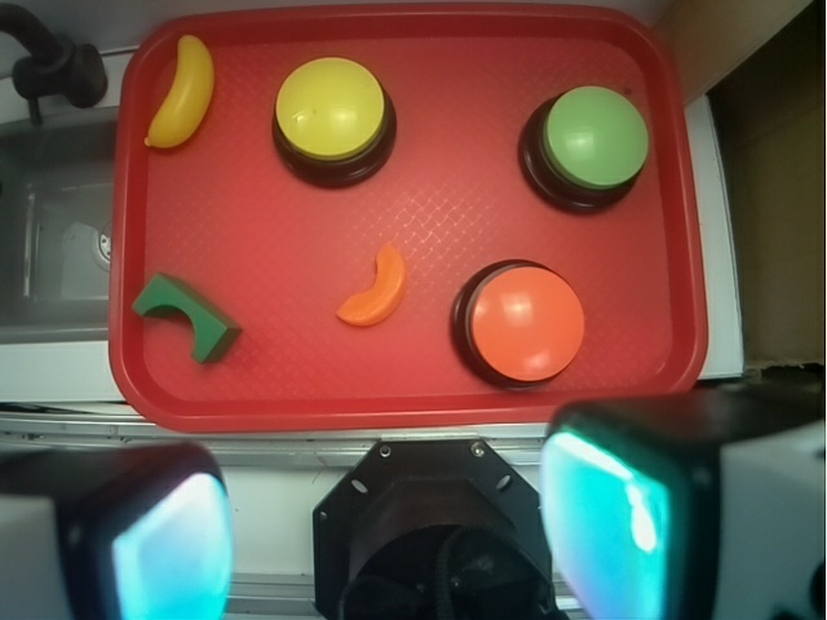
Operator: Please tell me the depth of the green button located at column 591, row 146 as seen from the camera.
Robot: about 27 centimeters
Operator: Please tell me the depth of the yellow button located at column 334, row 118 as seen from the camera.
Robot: about 27 centimeters
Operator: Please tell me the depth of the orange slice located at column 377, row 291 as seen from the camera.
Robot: about 28 centimeters
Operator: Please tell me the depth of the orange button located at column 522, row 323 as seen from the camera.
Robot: about 27 centimeters
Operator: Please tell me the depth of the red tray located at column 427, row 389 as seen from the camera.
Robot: about 29 centimeters
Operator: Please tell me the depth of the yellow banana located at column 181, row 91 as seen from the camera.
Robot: about 28 centimeters
